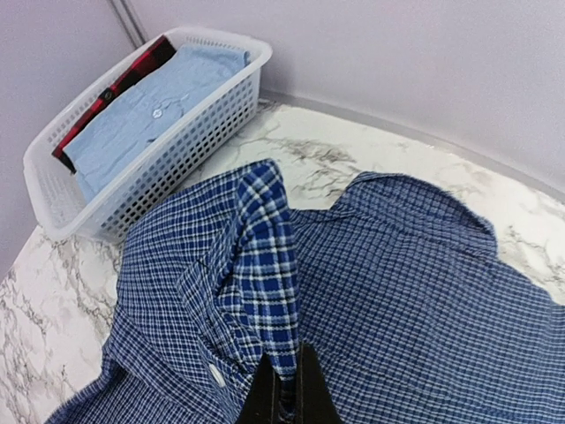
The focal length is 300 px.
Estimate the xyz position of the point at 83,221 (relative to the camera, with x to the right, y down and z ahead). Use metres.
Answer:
(-0.189, 0.011, 0.259)

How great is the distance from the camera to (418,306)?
25.0 centimetres

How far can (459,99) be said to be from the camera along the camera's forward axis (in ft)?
1.000

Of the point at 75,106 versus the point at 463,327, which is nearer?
the point at 463,327

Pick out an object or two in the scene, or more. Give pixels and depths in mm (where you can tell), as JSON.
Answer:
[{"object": "light blue garment", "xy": [146, 119], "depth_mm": 403}, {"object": "white button", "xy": [216, 374]}]

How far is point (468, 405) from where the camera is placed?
19.5 centimetres

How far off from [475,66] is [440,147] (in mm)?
119

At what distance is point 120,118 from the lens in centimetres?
41.5

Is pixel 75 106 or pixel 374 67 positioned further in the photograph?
pixel 75 106

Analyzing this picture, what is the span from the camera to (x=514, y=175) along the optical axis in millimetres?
307

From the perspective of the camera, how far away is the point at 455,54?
0.859 feet

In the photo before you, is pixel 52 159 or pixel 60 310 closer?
pixel 60 310

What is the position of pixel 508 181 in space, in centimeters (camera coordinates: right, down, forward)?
(29.0, -3.5, 30.2)

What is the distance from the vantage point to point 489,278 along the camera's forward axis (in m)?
0.243

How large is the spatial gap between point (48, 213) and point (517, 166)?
592 mm

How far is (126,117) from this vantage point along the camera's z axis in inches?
16.39

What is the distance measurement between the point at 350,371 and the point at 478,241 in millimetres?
181

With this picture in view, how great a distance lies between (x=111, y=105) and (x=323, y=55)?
0.330m
